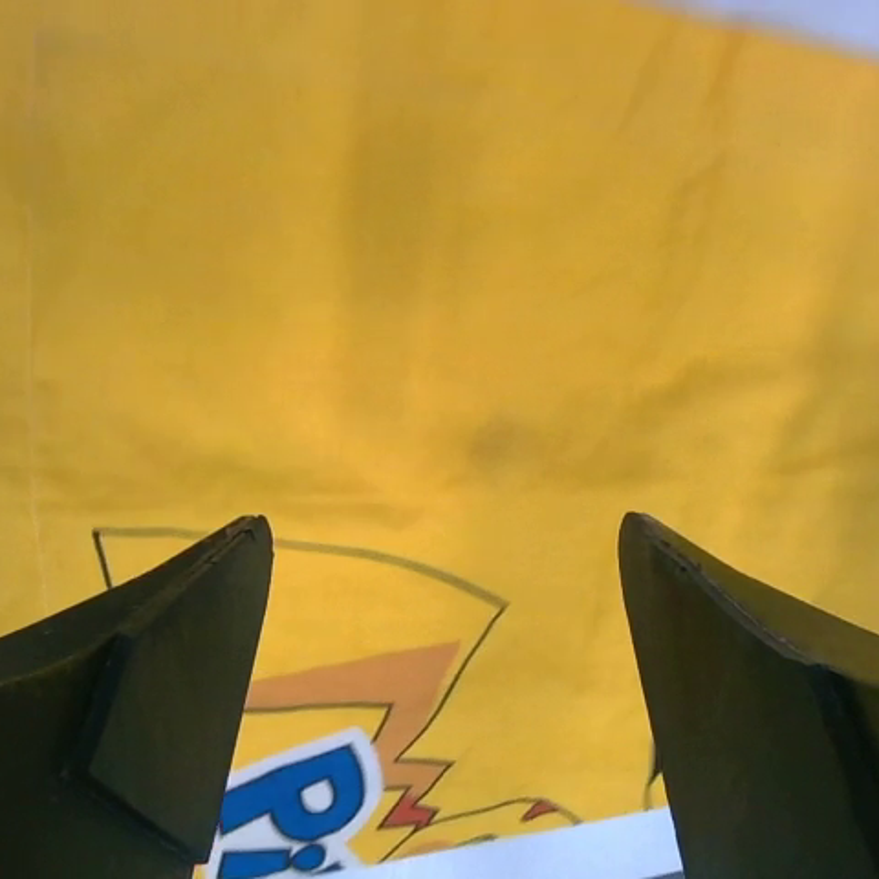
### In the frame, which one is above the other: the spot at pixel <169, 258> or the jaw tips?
The spot at pixel <169, 258>.

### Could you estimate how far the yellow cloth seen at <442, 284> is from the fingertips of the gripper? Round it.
Approximately 13 cm.

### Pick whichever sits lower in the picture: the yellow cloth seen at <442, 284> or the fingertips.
The fingertips.

